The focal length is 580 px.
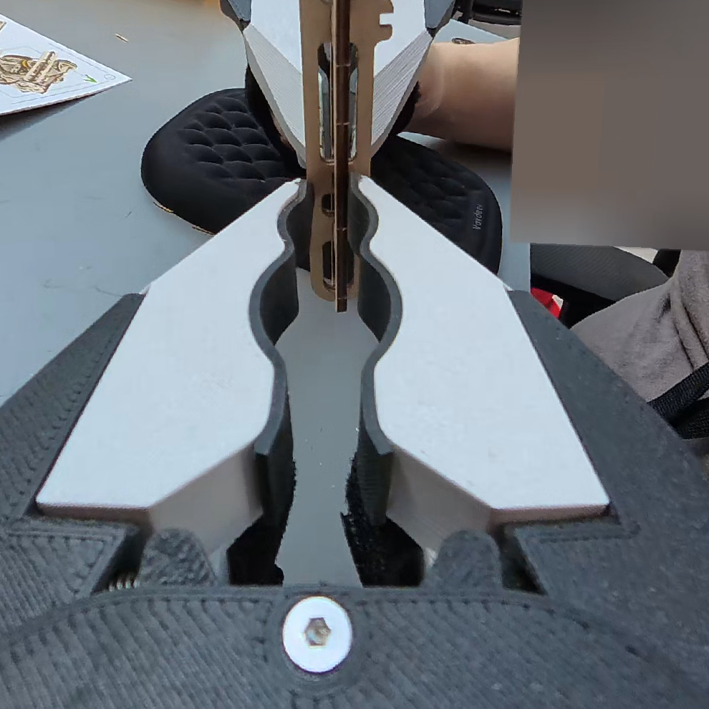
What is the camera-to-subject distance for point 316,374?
22.1 cm

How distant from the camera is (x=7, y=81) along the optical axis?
27.3 cm

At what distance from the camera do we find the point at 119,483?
7.0 cm

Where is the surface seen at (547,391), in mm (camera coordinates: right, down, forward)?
(26, 4, 81)

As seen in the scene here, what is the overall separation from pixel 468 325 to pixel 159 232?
0.631 feet

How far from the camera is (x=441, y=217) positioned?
0.921 feet

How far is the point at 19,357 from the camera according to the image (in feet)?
0.623

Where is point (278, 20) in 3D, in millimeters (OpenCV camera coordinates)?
(-25, -108, 168)

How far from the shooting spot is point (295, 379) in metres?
0.217

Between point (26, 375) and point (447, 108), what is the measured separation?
0.831 feet

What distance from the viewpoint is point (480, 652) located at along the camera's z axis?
2.19 inches

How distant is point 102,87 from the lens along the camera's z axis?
30.4cm

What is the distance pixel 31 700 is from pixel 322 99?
122 mm

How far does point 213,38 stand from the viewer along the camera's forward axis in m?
0.389

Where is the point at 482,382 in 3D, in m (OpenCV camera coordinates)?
(0.017, 0.003, 0.082)
